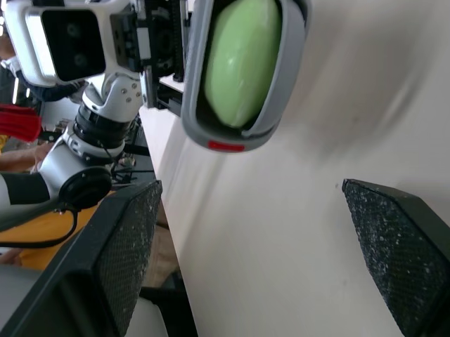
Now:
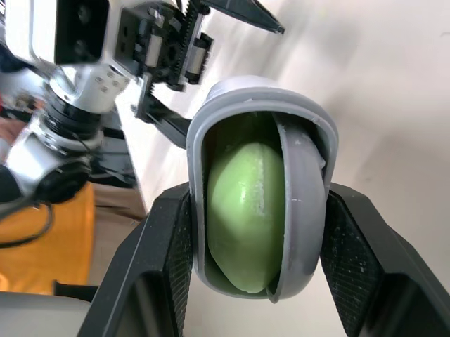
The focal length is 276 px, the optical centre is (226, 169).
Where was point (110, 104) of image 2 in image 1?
[134, 114]
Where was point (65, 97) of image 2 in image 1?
[93, 107]
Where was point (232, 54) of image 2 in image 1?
hidden
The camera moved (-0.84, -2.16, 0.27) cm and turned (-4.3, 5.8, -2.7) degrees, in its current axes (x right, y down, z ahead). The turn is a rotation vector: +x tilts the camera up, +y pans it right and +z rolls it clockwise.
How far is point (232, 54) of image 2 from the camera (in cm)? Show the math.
Match in image 1: hidden, so can't triangulate
Depth by eye: about 31.2 cm
